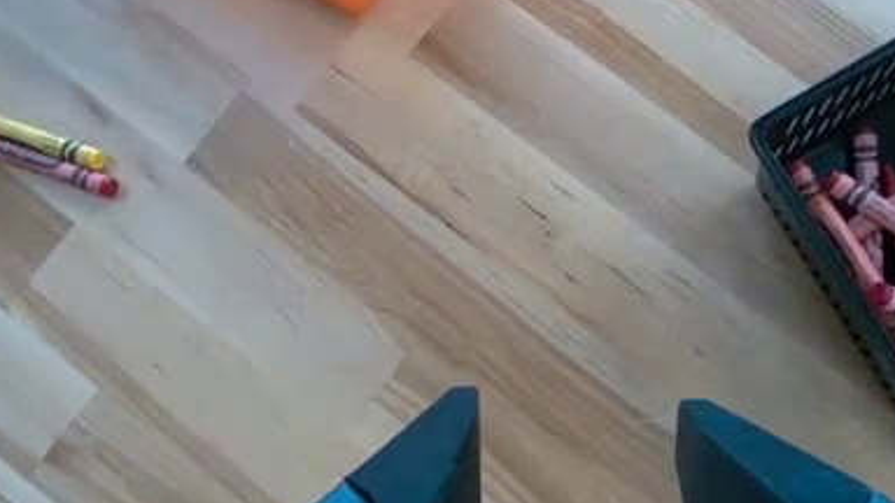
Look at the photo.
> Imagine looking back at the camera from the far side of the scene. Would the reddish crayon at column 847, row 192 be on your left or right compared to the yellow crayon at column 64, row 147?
left
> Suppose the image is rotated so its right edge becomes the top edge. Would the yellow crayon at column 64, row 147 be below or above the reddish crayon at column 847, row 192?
below
